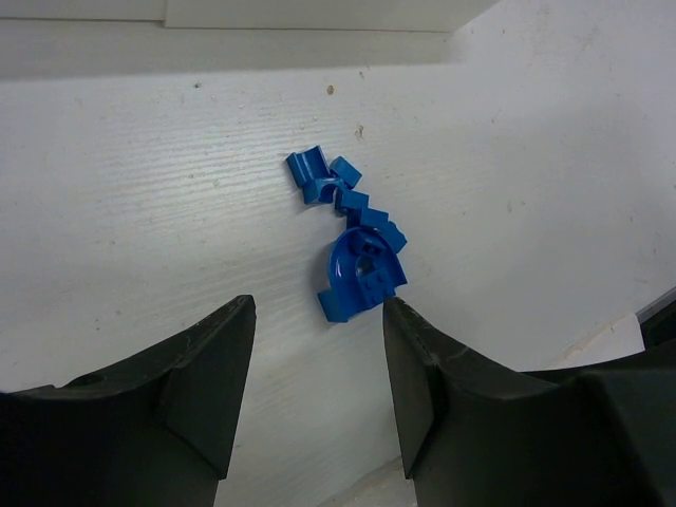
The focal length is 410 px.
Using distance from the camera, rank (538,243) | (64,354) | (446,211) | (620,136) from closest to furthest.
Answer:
(64,354)
(446,211)
(538,243)
(620,136)

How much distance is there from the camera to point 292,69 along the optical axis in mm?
213

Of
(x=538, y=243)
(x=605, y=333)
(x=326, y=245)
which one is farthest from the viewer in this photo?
(x=605, y=333)

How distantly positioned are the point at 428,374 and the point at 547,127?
292 millimetres

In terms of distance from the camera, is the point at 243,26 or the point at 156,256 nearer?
the point at 156,256

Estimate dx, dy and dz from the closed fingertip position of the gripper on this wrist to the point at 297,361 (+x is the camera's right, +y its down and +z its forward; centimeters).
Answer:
(-1.5, 3.3, 4.8)

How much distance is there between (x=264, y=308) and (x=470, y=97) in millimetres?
195

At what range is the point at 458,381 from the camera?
72mm

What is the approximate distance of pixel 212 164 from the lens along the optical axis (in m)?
0.189

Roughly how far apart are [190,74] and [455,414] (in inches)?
7.34

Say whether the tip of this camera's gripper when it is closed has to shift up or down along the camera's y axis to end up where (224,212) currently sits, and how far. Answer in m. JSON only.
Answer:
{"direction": "up", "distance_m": 0.038}

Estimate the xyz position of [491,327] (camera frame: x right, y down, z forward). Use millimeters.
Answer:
(95, 43, 259)

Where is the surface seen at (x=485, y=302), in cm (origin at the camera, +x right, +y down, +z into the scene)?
(9.1, 2.7, 25.9)

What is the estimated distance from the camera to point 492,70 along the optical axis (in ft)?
0.938

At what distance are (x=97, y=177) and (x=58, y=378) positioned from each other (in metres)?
0.079

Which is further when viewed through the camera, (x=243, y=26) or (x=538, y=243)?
(x=538, y=243)

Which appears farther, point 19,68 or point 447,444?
point 19,68

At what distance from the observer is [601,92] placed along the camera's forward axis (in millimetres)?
349

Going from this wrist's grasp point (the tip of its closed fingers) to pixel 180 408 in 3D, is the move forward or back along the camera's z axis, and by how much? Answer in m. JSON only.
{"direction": "back", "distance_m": 0.071}

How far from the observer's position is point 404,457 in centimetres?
11.2

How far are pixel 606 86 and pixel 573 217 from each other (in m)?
0.138

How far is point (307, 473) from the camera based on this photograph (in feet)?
0.636

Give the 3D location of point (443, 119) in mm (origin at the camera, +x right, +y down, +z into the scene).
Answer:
(64, -88, 259)

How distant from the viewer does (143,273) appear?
17.0 centimetres

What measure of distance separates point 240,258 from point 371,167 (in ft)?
0.295

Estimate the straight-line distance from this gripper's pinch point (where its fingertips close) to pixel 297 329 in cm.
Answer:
5.5

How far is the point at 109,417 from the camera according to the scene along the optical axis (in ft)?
0.180
